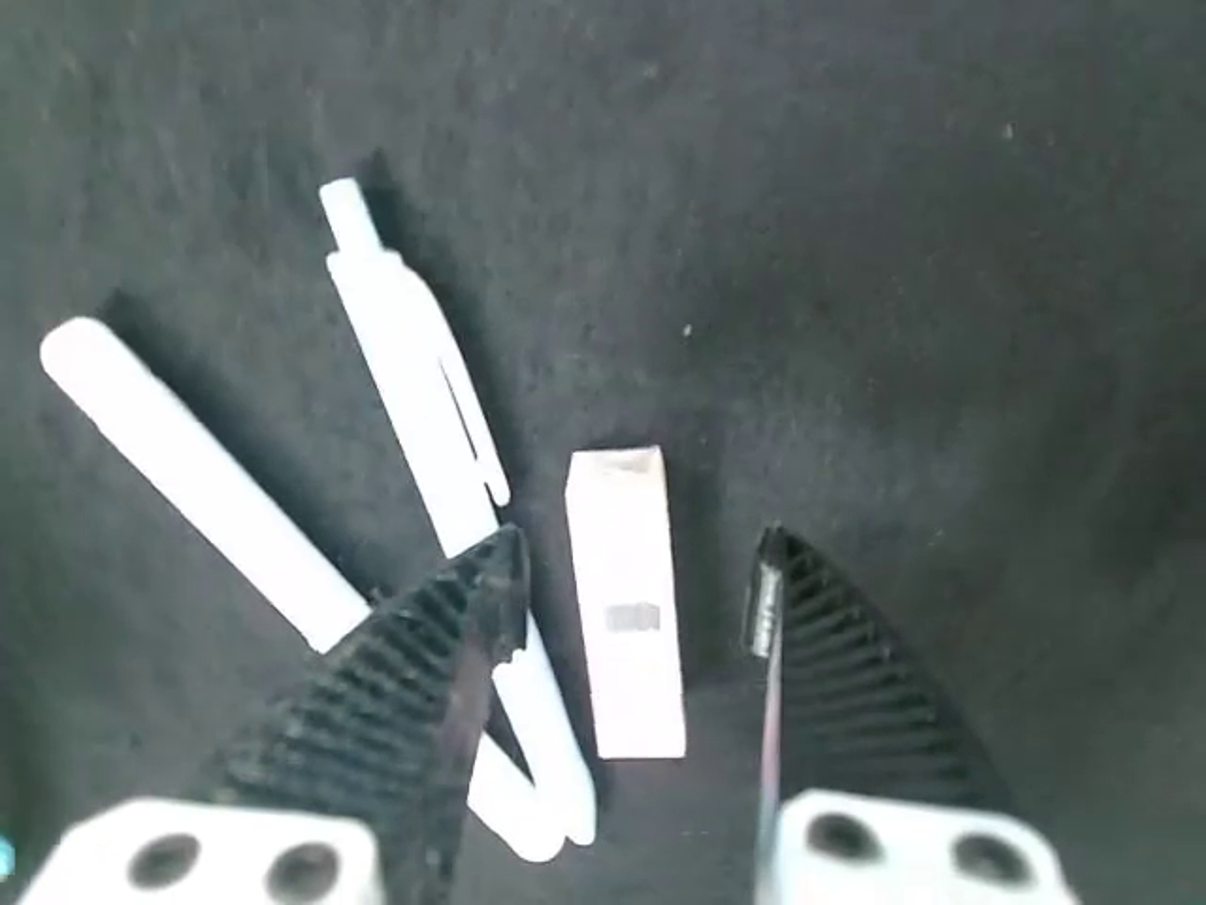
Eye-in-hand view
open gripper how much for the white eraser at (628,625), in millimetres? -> Something like 16 mm.
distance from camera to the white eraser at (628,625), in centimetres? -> Somewhere near 15.0 cm.
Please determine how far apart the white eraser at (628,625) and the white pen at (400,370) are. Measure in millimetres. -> My estimate is 59 mm.
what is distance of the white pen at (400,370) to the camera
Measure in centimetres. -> Depth: 14.2 cm.
